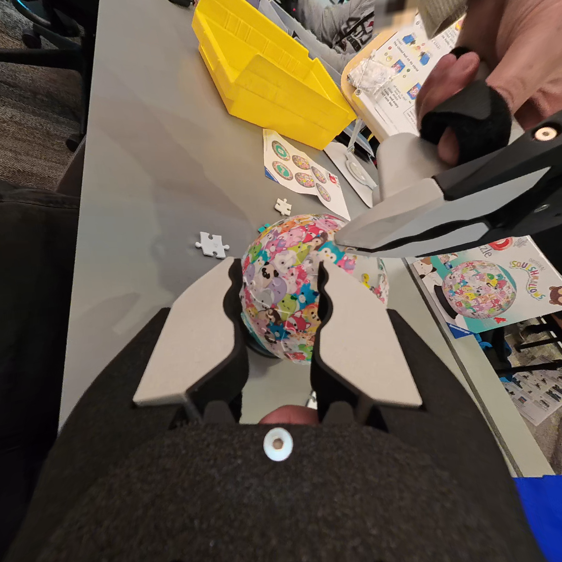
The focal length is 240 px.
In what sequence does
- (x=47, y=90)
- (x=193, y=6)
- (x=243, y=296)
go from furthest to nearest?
(x=47, y=90), (x=193, y=6), (x=243, y=296)

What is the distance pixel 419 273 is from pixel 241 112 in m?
0.51

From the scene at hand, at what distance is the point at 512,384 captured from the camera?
1.80 metres

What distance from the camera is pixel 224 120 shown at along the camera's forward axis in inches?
15.73

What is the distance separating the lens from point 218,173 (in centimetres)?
32.5

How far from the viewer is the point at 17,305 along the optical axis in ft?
0.67

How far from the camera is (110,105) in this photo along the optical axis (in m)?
0.27

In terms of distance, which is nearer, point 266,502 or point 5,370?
point 266,502

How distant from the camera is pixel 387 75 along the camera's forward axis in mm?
470

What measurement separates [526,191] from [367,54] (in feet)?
1.92

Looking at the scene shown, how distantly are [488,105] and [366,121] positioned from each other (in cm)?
49.8

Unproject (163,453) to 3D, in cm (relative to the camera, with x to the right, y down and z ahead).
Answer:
(-2.4, 3.5, 4.7)

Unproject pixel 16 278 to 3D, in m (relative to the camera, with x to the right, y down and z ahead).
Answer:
(-0.233, -0.002, 0.208)

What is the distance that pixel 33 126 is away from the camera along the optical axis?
926 mm

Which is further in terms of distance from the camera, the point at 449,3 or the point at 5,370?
the point at 5,370

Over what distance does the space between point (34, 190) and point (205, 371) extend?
356 mm

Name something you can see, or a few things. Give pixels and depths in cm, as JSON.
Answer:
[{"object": "instruction sheet", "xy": [304, 173], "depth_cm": 46.8}, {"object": "yellow bin", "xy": [273, 82], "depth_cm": 38.7}, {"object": "ball", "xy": [282, 291], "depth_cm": 15.2}, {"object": "puzzle box", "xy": [486, 286], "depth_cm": 47.0}]

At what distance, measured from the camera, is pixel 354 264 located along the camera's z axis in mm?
152
